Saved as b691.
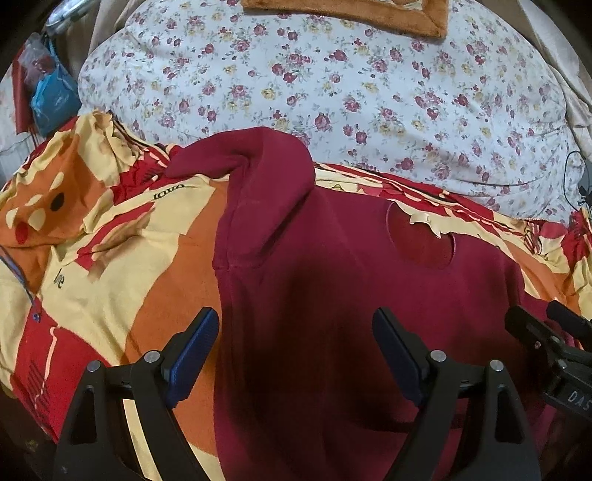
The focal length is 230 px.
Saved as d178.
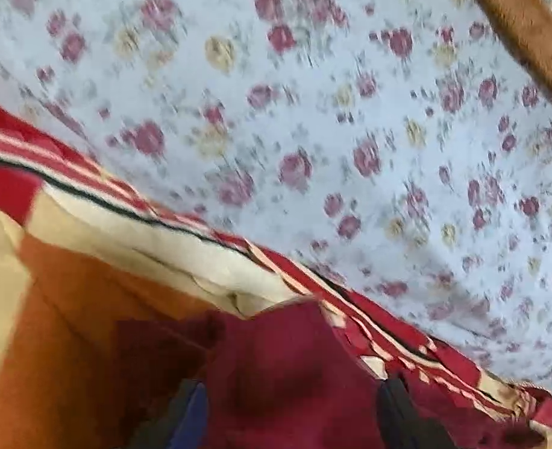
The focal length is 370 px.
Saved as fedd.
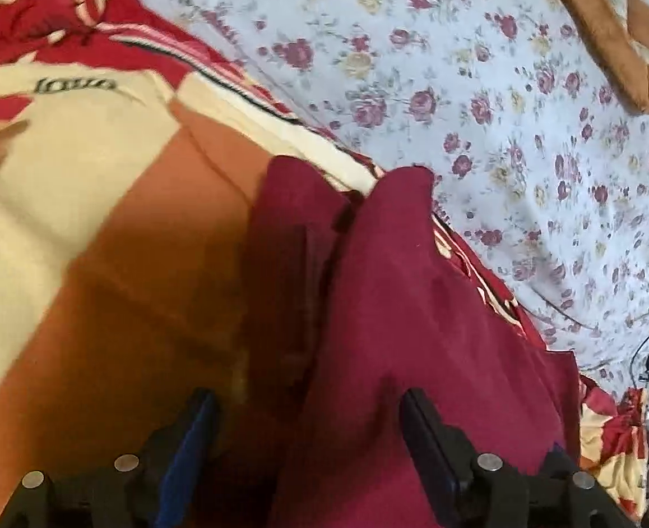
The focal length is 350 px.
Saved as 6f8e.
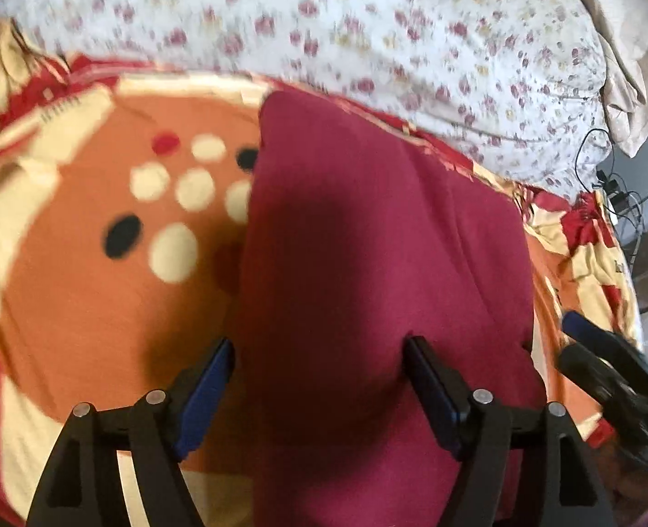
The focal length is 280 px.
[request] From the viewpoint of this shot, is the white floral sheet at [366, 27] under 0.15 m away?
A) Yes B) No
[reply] B) No
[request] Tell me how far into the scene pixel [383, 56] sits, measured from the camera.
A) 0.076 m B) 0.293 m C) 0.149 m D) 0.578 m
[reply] B) 0.293 m
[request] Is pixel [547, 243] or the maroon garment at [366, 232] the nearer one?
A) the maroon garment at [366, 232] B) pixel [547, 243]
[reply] A) the maroon garment at [366, 232]
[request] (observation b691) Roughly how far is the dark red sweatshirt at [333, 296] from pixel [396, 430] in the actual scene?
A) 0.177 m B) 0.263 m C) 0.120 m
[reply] C) 0.120 m
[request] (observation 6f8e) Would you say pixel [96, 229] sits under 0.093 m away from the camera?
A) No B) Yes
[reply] A) No
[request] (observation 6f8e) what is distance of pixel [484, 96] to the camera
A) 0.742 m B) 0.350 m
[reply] B) 0.350 m
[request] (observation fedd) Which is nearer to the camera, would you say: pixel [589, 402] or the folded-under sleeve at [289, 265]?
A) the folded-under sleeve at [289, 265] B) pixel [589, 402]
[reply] A) the folded-under sleeve at [289, 265]
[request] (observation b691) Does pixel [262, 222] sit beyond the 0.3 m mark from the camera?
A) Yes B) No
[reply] B) No
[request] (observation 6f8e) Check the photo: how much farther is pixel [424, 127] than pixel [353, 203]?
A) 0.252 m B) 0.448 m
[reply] A) 0.252 m
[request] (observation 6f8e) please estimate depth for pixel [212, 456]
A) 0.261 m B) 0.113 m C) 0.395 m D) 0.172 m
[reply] B) 0.113 m
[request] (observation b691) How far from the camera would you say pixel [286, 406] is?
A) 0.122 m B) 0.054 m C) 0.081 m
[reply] A) 0.122 m
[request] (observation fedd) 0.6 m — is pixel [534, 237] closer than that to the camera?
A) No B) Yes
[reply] B) Yes
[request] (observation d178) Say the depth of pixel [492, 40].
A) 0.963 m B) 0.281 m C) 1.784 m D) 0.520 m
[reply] B) 0.281 m
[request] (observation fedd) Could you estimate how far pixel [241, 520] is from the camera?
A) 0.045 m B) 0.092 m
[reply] B) 0.092 m
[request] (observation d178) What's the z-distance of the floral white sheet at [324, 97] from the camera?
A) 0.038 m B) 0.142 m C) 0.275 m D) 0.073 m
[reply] C) 0.275 m
